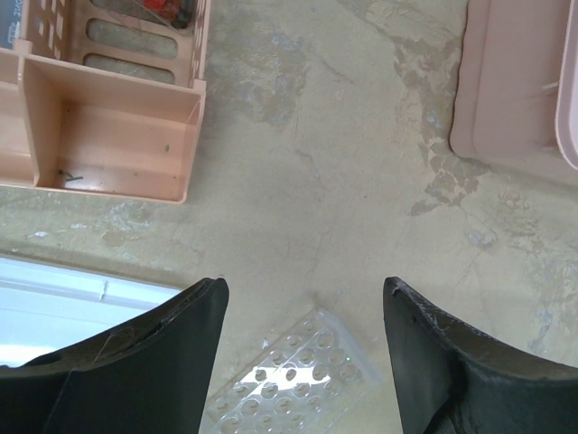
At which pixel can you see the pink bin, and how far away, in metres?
(512, 99), 0.288 metres

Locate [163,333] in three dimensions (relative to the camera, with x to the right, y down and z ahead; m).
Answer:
(-0.029, 0.027, 0.092)

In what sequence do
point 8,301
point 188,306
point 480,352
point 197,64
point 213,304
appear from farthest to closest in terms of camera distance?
point 8,301, point 197,64, point 213,304, point 188,306, point 480,352

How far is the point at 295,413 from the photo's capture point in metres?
0.341

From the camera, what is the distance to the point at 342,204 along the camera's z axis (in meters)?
0.346

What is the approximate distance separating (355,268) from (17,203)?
260mm

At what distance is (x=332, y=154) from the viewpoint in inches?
13.41

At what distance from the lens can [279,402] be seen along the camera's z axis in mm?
335

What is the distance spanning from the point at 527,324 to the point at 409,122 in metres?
0.283

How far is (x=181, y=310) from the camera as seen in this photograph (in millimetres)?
106

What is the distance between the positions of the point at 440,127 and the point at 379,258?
0.477 feet

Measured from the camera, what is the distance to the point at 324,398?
13.75 inches

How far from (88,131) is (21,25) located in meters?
0.094

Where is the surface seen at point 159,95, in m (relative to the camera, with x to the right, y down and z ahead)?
(-0.074, -0.070, 0.230)

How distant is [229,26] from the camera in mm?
307

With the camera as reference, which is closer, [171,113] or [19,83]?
[19,83]

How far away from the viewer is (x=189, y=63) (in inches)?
11.56
